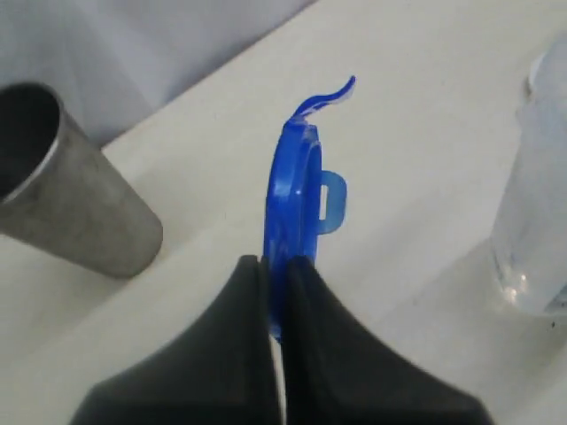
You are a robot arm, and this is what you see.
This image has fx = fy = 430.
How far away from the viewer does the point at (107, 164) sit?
29.4 centimetres
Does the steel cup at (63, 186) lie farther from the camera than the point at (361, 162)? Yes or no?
no
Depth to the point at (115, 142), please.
43.5 centimetres
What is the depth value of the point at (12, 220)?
23.9 centimetres
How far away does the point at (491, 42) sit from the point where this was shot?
37.4 centimetres
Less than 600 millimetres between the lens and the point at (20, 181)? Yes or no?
yes
